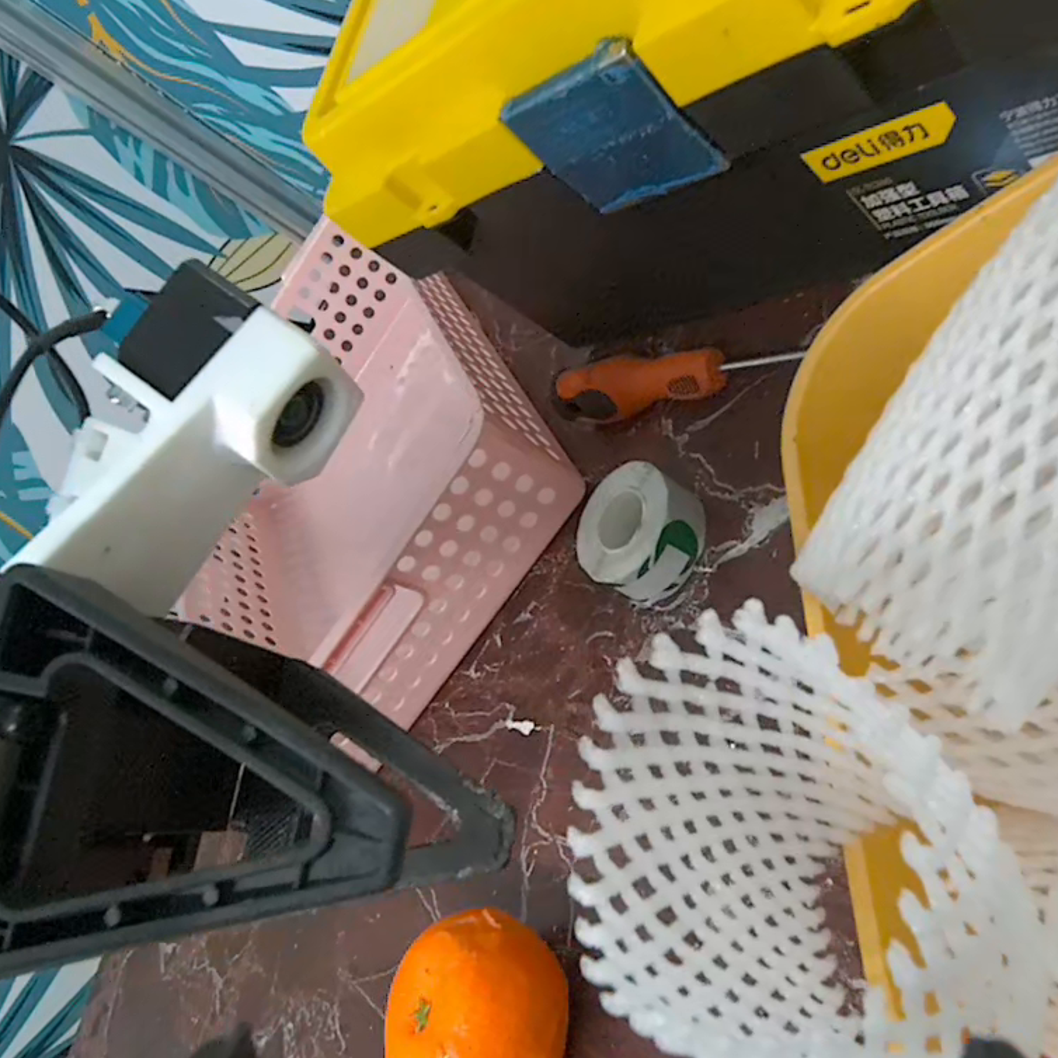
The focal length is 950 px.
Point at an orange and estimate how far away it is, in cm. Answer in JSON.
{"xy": [483, 996], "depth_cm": 34.8}
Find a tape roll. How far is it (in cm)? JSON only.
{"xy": [641, 517], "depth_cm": 42.6}
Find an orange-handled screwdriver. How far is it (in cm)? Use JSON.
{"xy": [613, 389], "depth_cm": 46.1}
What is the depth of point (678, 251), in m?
0.411
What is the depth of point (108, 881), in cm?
20.5
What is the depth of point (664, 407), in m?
0.467
